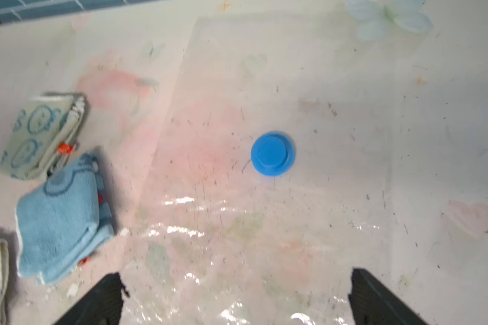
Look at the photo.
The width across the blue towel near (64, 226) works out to 13.9 centimeters.
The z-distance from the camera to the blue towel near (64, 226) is 34.3 centimeters.
